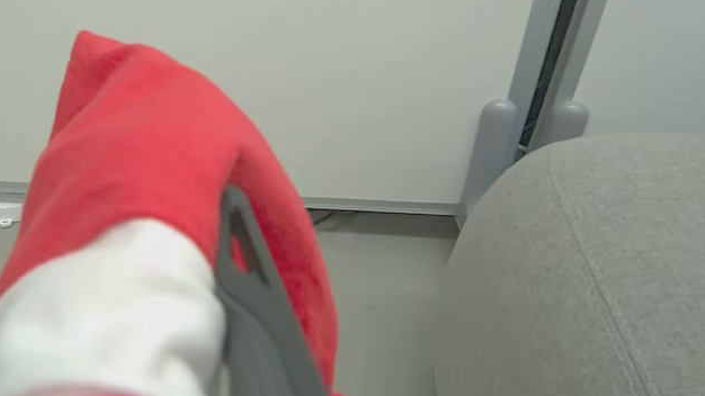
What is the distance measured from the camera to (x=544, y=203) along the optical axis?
41.2cm

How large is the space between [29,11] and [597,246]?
2.085 ft

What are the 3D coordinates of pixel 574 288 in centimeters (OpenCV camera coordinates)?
(12.0, 5.0, 34.7)

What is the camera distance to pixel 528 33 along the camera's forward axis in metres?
0.672

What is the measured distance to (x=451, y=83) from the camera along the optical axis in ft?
2.301

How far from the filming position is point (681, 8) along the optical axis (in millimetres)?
666

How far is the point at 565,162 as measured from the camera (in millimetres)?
440

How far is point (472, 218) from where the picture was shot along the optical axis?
50.1 centimetres

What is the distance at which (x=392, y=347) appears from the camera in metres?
0.702

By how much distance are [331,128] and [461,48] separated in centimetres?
17.9

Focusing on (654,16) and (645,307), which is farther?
(654,16)

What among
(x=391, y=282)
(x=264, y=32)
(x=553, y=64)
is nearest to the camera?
(x=264, y=32)

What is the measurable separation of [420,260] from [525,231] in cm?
42.8

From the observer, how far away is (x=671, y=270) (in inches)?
13.06

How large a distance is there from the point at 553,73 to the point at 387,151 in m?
0.210

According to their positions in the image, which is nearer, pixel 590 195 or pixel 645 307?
pixel 645 307

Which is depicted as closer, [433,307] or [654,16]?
[654,16]

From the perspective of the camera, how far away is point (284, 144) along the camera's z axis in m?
0.736

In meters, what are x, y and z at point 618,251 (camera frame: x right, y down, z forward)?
(0.145, 0.029, 0.352)

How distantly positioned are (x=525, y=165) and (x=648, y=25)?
32.5cm

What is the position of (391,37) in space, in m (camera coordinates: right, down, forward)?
(0.042, -0.186, 0.659)

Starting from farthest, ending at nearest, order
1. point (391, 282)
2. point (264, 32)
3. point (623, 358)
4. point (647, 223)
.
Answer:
point (391, 282), point (264, 32), point (647, 223), point (623, 358)

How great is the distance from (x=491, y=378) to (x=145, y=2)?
52.5 cm
